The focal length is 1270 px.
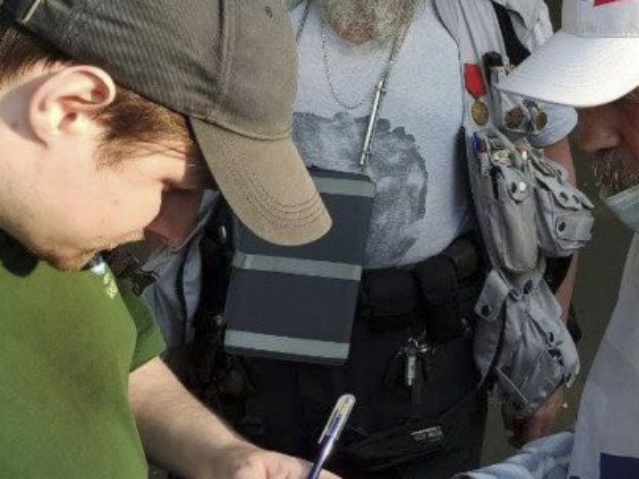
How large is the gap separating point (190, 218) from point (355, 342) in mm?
1141

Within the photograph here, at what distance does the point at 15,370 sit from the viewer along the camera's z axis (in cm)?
151

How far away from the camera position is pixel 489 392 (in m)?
2.91

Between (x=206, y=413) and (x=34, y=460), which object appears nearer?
(x=34, y=460)

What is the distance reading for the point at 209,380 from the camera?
2.77 m

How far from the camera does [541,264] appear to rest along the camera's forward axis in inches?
113

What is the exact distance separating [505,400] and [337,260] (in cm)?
59

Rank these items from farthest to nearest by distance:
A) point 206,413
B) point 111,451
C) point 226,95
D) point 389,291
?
point 389,291
point 206,413
point 111,451
point 226,95

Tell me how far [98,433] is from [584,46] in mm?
788

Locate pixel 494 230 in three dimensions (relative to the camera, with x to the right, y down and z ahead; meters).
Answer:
(0.37, -0.02, 2.69)

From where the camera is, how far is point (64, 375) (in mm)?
1601

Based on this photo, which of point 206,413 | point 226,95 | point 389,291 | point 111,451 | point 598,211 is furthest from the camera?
point 598,211

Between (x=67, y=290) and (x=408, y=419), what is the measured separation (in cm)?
118

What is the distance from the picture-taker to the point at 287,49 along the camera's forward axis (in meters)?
1.47

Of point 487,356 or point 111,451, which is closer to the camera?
point 111,451

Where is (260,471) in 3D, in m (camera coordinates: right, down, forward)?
(-0.08, 0.33, 1.83)

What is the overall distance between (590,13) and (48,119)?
707mm

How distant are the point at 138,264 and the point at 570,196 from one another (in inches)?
42.6

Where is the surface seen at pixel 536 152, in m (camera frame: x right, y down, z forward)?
(0.49, -0.20, 2.84)

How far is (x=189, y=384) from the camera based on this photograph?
2831 millimetres

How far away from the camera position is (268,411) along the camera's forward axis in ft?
8.91

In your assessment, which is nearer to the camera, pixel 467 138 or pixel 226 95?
pixel 226 95

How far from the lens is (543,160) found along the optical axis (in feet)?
9.20
